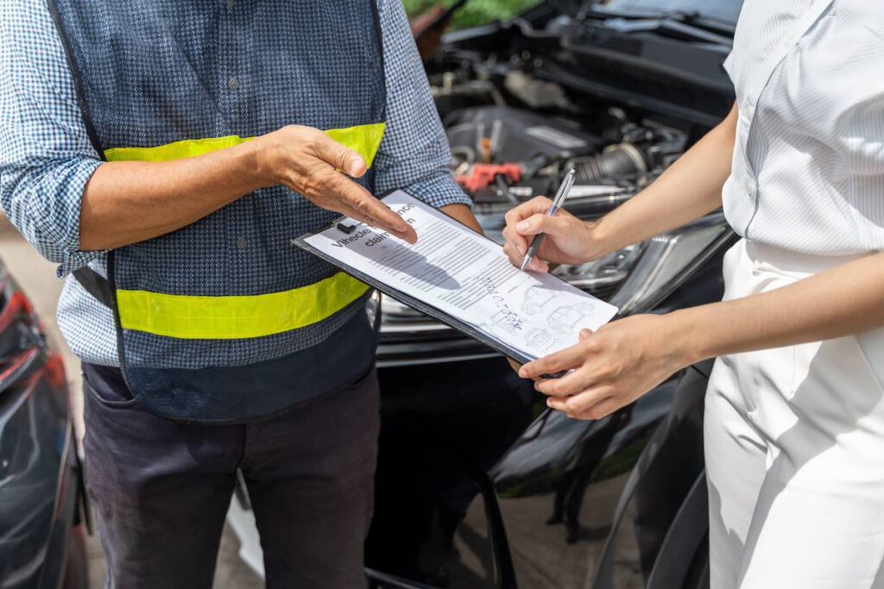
Prompt: Next: the engine hose at pixel (609, 164) or the pen, which is closer to the camera?
Response: pen

Prompt: Estimate the distance from the camera to the red engine component. (in centimeters) Leave out the unit.
Response: 217

Prompt: Distance between the red engine component at pixel (488, 175) and the clipboard at pixel (455, 302) please
(in centimeters) Leave out the unit.
Response: 82

